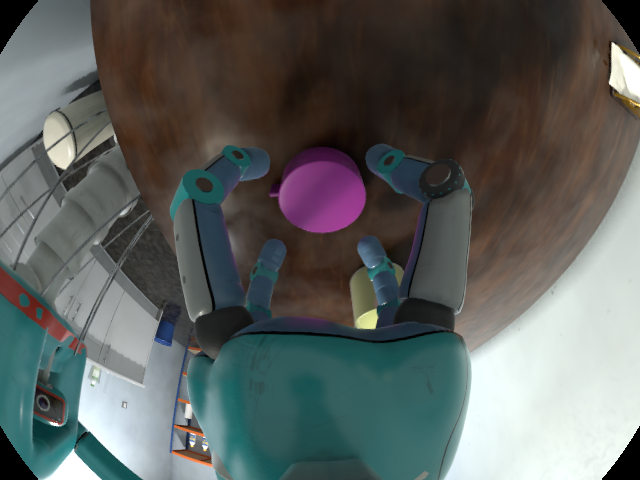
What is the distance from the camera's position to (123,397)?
1.395 m

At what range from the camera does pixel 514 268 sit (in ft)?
0.750

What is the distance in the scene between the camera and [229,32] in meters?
0.073

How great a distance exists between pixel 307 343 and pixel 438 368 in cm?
2.4

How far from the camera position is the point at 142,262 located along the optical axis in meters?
1.384

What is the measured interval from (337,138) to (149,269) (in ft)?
6.417

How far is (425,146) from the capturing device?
0.124 metres

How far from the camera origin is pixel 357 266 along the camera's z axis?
8.18 inches

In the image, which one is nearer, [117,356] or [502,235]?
[502,235]

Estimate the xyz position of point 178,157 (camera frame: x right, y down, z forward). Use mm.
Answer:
(-97, -56, 124)

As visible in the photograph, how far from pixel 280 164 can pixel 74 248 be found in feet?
1.506

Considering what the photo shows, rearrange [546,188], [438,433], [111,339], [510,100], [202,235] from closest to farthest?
1. [438,433]
2. [202,235]
3. [510,100]
4. [546,188]
5. [111,339]

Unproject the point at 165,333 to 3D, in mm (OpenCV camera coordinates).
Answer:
(-1880, 1138, 2092)

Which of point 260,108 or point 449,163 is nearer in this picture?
point 449,163

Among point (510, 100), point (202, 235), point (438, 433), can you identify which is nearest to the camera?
point (438, 433)

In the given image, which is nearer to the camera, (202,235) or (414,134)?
(202,235)

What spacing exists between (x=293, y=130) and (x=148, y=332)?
2.534m

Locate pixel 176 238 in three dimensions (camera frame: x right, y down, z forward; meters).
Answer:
(-0.040, 0.000, 0.053)

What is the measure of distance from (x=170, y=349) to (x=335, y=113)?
3.818 m

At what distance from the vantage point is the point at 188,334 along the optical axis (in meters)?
2.466

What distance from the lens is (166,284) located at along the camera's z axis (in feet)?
5.218

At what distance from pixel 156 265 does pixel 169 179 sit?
1.739m

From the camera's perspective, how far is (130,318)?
1.452 metres
